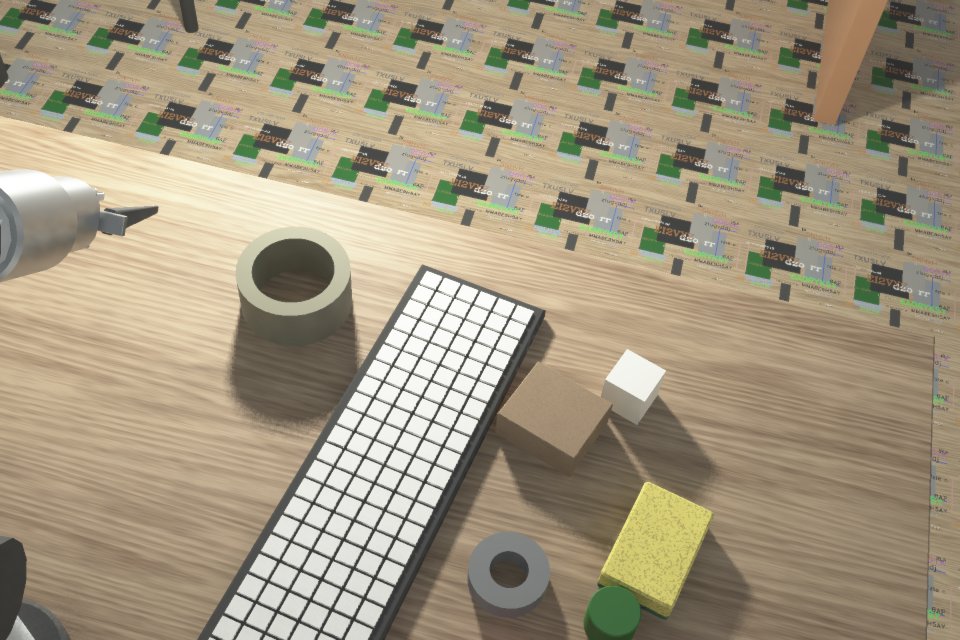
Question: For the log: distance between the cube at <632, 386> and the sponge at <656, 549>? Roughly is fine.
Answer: 15 centimetres

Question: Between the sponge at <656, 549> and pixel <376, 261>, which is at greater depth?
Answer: pixel <376, 261>

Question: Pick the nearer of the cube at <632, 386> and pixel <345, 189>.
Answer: the cube at <632, 386>

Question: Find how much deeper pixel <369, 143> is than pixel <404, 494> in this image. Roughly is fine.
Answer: 121 centimetres

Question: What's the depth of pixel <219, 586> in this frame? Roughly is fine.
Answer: 93 centimetres

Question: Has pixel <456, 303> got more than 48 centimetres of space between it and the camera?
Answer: yes

